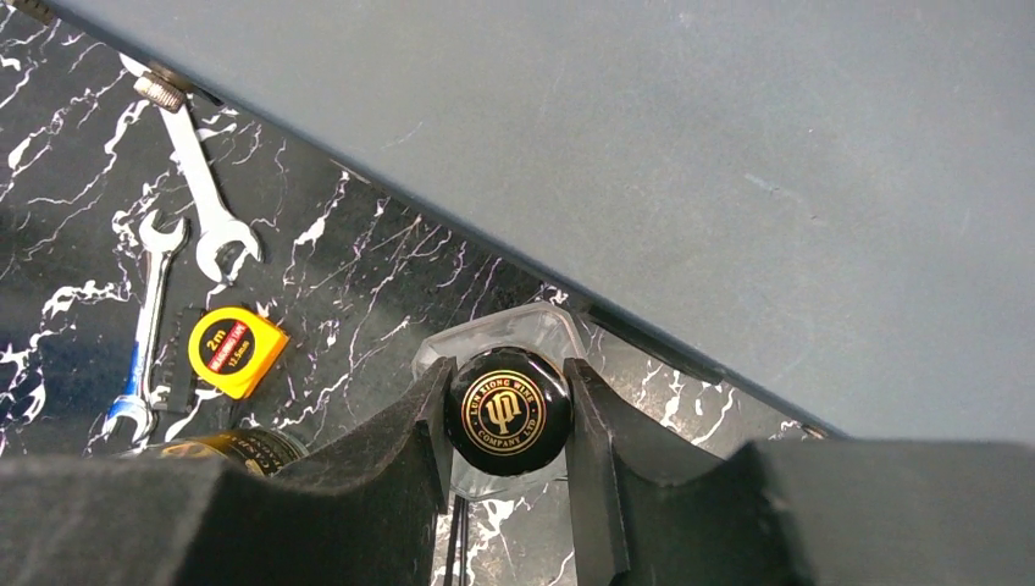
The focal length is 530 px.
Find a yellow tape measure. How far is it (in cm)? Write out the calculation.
Position in the image: (238, 342)
Edge pixels: (195, 325), (268, 370)
Span in pixels = √((268 − 195)² + (370 − 325)²) = 86 px
True span ≈ 6.0 cm
Depth = focal length × true span ÷ span in pixels = 530 × 6.0 ÷ 86 = 37.0 cm
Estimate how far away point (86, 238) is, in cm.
40.1
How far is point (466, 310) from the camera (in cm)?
39.8
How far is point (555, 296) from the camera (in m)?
0.401
